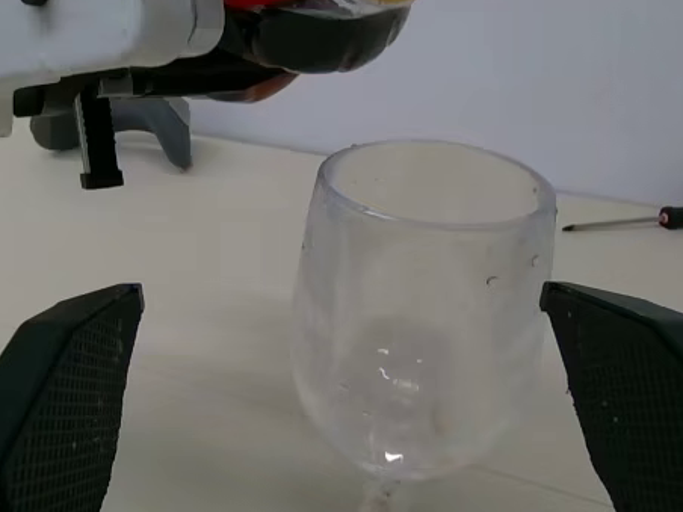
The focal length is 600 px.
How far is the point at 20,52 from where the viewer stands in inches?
4.18

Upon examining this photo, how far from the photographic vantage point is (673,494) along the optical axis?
0.243ft

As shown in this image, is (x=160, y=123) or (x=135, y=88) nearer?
(x=135, y=88)

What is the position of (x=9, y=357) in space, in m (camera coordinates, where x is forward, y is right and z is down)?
(0.067, -0.039, 0.012)

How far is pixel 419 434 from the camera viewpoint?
16.8cm

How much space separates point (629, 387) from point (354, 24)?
0.10m

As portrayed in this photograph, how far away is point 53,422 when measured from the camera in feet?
0.21

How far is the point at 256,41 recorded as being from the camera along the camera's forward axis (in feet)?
0.46

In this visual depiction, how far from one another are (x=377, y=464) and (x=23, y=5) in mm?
144

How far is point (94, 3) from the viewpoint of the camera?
96 mm

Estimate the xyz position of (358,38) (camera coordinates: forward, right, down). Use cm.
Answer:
(14.6, 0.4, -5.3)

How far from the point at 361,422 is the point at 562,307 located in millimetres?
84

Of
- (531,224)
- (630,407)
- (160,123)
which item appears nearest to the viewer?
(630,407)

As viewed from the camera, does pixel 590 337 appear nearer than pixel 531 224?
Yes

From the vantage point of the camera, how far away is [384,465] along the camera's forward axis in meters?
0.17

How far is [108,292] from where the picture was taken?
9.1cm
